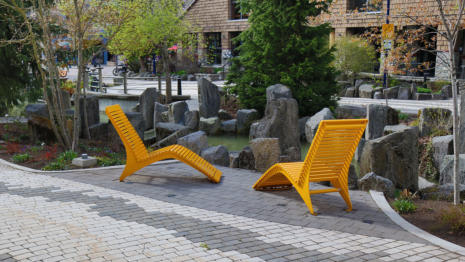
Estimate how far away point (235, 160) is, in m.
8.219
